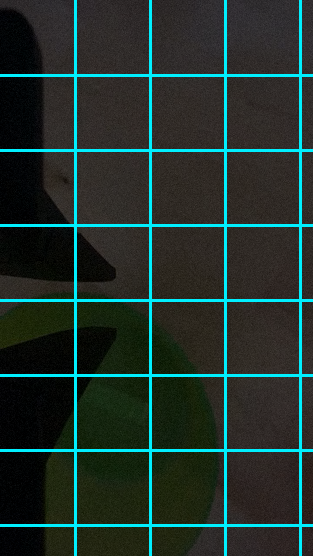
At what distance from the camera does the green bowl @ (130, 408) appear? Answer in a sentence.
The green bowl @ (130, 408) sits 151 millimeters from the camera.
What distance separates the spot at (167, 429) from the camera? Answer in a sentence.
The picture puts the spot at (167, 429) at a depth of 146 millimeters.
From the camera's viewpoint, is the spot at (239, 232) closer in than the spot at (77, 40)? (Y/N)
Y
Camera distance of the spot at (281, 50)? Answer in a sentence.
Seen from the camera, the spot at (281, 50) lies at a depth of 146 millimeters.
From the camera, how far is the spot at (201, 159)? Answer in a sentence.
From the lens, the spot at (201, 159) is about 153 millimeters away.
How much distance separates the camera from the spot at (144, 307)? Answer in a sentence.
From where the picture was taken, the spot at (144, 307) is about 156 millimeters away.
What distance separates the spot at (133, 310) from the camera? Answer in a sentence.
Judging by eye, the spot at (133, 310) is 157 millimeters from the camera.
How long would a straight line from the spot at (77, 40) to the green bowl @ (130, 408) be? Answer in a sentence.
The segment joining the spot at (77, 40) and the green bowl @ (130, 408) has a length of 224 millimeters.
